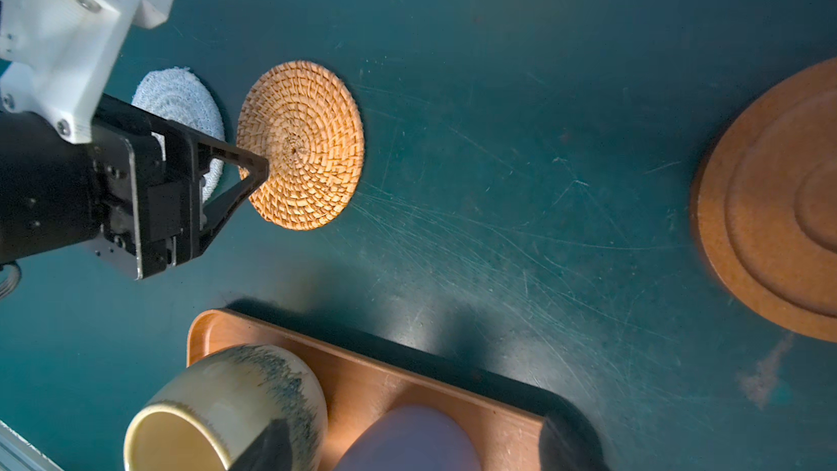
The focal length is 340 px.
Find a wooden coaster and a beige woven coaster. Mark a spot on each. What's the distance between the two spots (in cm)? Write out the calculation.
Wooden coaster: at (793, 186), depth ≈ 14.5 cm
Beige woven coaster: at (298, 117), depth ≈ 23.4 cm
Difference in the image plane ≈ 24.5 cm
Depth difference = 23.4 - 14.5 = 8.9 cm
Distance = √(difference in the image plane² + depth difference²) = √(24.5² + 8.9²) = 26.1 cm
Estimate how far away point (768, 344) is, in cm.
15.9
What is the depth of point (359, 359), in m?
0.227
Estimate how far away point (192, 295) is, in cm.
29.5
